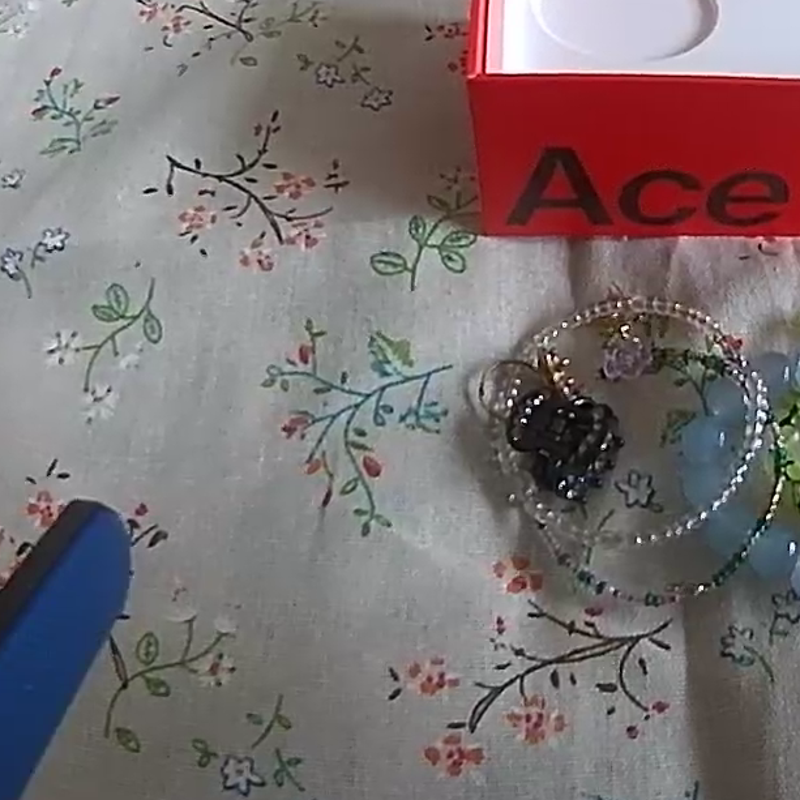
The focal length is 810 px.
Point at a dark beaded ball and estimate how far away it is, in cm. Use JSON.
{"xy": [570, 441], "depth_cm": 17.6}
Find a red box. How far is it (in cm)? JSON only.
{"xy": [577, 153], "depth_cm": 18.4}
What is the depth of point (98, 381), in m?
0.20
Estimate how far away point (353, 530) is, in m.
0.17
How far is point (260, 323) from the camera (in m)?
0.20
